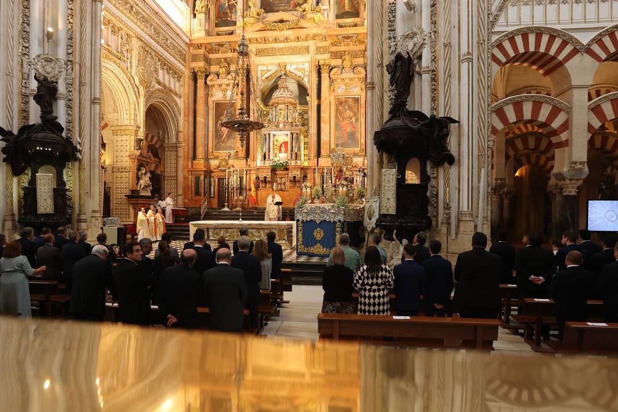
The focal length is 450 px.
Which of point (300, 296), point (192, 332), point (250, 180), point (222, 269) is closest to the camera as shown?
point (192, 332)

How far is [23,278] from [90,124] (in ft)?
28.6

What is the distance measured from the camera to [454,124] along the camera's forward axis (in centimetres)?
994

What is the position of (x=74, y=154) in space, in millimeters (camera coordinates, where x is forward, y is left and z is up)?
(11569, 6044, 1328)

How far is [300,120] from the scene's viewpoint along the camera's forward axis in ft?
74.2

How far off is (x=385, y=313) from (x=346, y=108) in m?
18.4

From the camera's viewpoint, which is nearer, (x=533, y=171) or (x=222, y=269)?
(x=222, y=269)

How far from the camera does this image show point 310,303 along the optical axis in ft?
25.1

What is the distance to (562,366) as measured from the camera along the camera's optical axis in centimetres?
166

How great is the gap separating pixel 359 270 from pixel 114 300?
105 inches

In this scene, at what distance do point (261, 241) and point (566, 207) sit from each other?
7.93 metres

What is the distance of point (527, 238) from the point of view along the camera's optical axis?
20.4ft

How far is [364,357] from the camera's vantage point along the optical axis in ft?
5.68

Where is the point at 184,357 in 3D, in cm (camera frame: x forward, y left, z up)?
(170, 47, -58)

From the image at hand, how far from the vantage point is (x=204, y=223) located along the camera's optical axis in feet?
42.7

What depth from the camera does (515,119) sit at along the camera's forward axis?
418 inches

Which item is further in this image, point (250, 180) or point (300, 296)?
point (250, 180)

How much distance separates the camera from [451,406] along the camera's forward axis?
4.51ft

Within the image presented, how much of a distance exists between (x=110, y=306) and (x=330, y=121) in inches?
711

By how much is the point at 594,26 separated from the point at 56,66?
42.2 feet

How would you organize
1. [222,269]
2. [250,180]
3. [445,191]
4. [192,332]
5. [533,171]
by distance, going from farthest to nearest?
[250,180]
[533,171]
[445,191]
[222,269]
[192,332]

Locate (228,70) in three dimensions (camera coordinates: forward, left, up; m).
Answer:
(22.62, 4.00, 6.73)

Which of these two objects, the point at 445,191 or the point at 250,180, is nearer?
the point at 445,191
